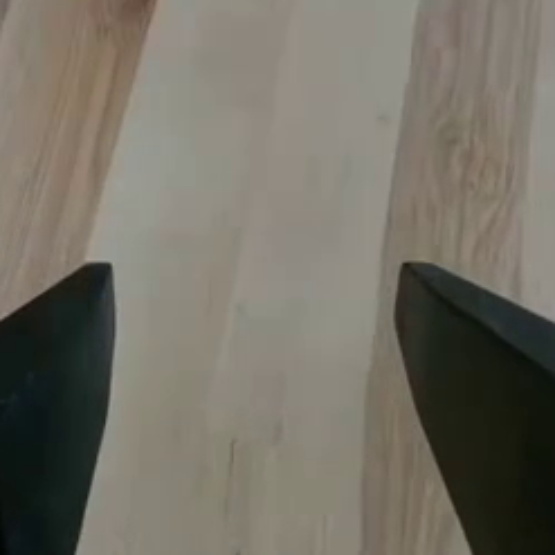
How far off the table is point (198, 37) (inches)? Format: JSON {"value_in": 0.0}
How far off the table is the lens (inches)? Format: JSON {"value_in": 8.3}
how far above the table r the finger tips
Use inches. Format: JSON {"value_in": 4.1}
